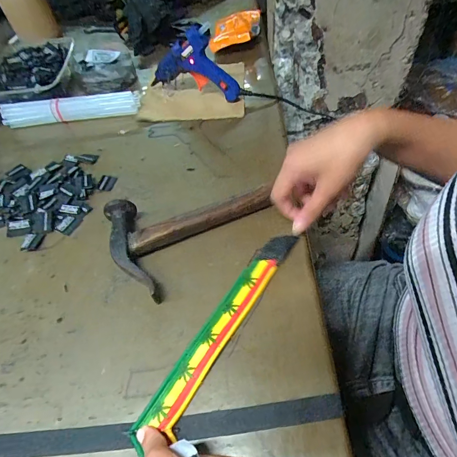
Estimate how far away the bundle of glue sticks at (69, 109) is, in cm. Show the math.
Opposite edges: (1, 117), (140, 102)
Real size ≈ 20.3 cm
Apparent size = √((140 − 1)² + (117 − 102)²) = 140 px
Focal length ≈ 330 px
Depth = focal length × real size ÷ apparent size = 330 × 20.3 ÷ 140 = 47.9 cm
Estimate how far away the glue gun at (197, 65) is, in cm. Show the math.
Opposite edges: (156, 69), (241, 88)
Real size ≈ 12.6 cm
Apparent size = √((241 − 156)² + (88 − 69)²) = 87 px
Depth = focal length × real size ÷ apparent size = 330 × 12.6 ÷ 87 = 47.8 cm
